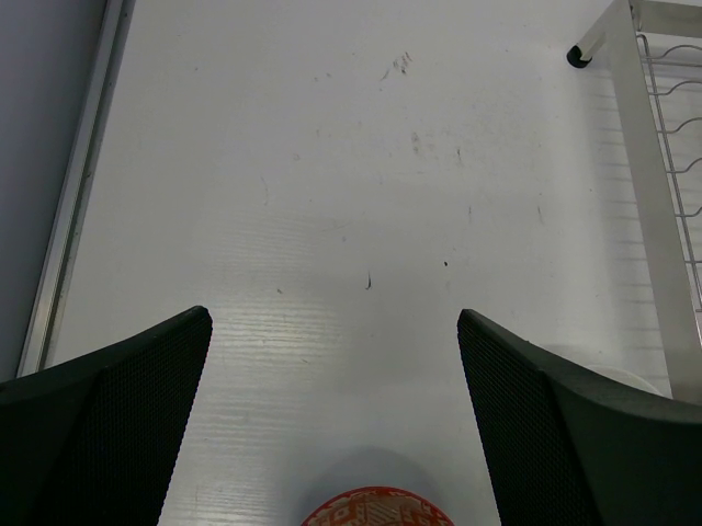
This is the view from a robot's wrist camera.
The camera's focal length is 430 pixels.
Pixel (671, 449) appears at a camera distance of 5.2 cm.
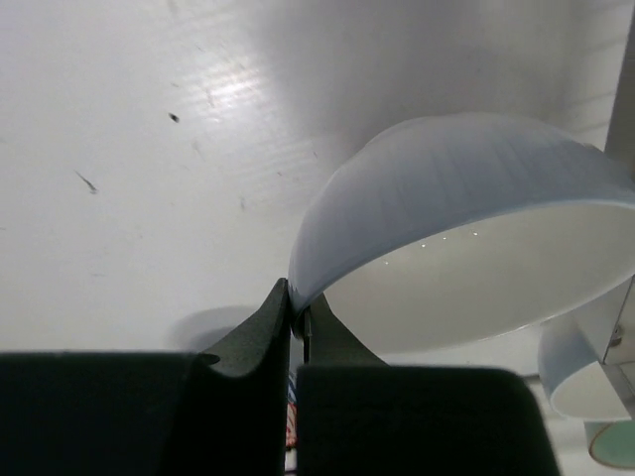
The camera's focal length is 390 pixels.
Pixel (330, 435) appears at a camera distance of 3.1 cm.
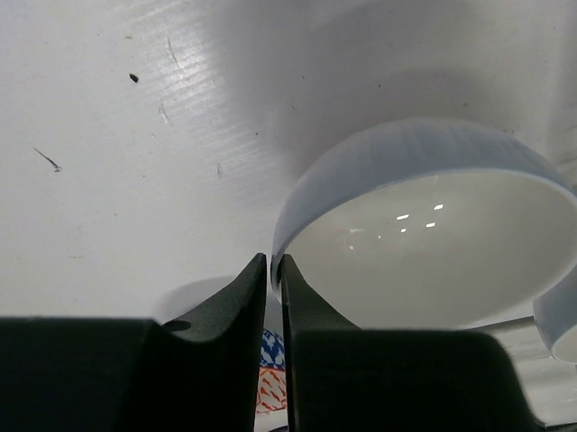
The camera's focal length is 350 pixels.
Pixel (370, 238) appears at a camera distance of 18.3 cm.
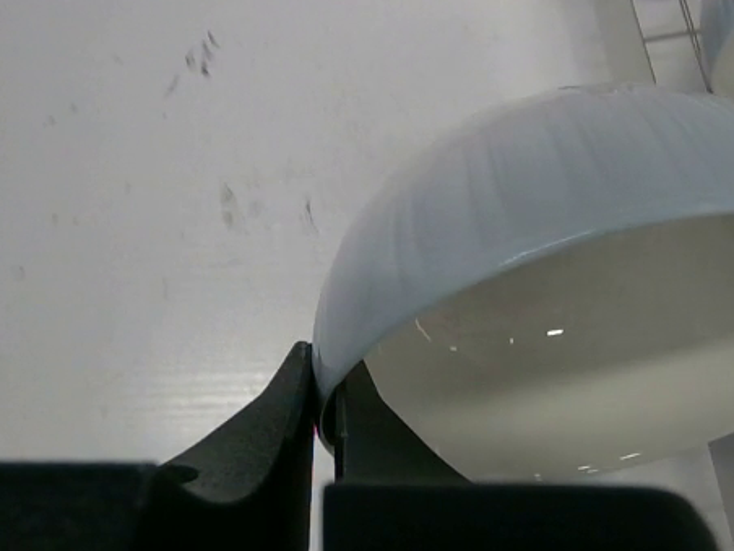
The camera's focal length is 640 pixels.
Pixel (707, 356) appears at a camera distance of 16.7 cm.
